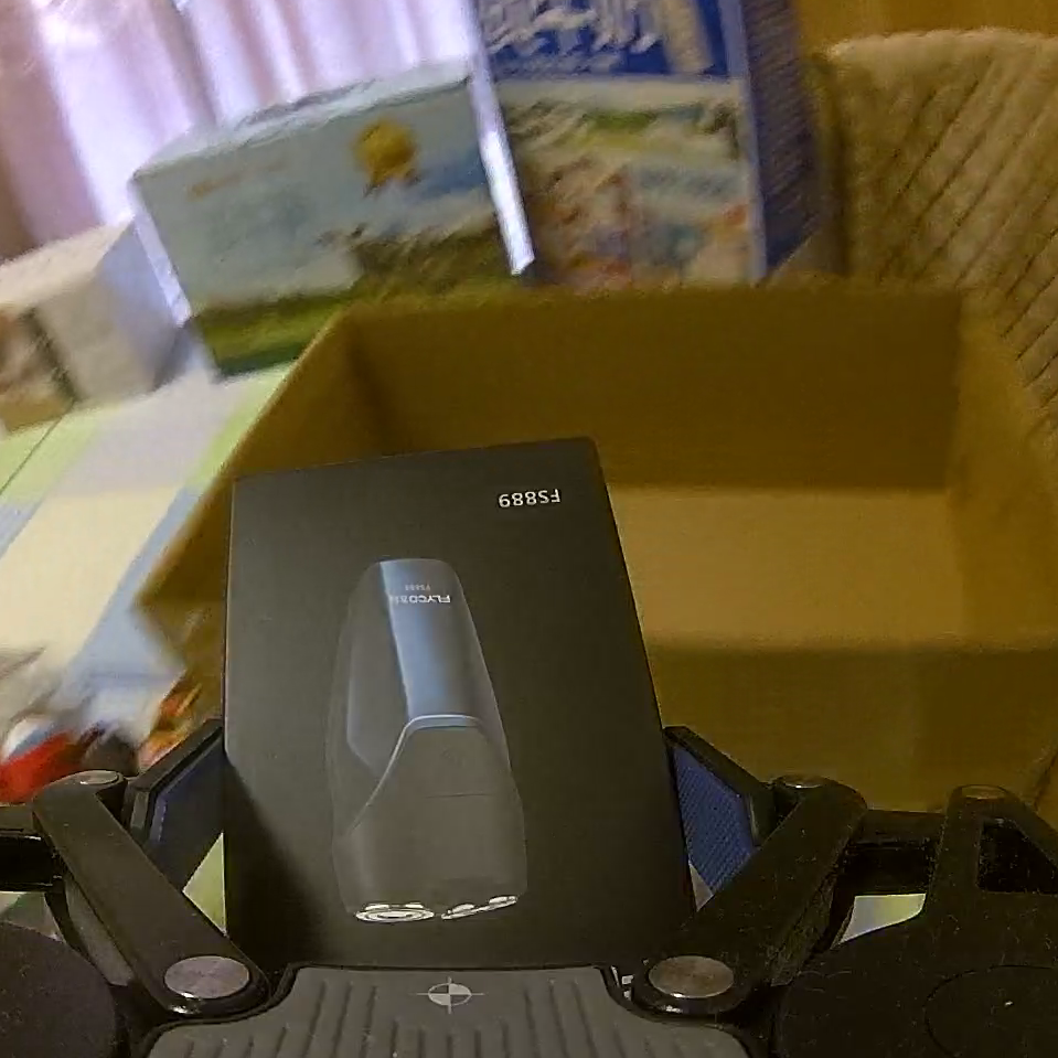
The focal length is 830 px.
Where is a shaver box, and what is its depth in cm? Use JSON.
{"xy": [452, 771], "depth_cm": 11.3}
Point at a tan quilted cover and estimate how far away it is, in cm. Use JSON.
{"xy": [1023, 169], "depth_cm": 48.1}
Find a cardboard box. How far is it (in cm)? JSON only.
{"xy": [643, 74], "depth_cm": 46.9}
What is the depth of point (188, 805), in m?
0.11
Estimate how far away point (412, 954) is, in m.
0.10
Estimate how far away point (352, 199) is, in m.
0.57
